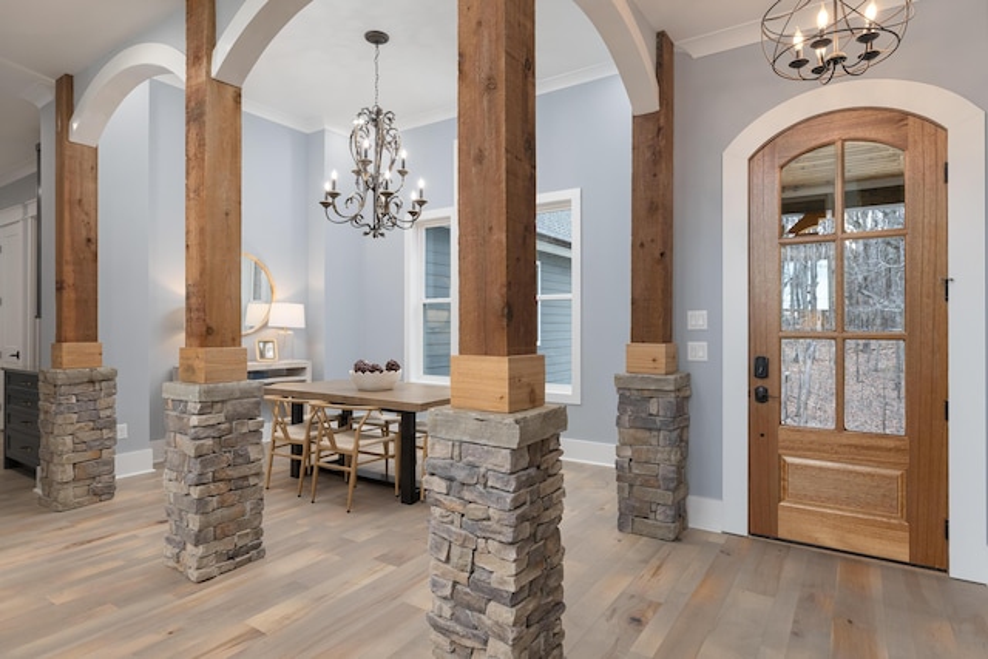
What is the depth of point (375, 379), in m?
4.09
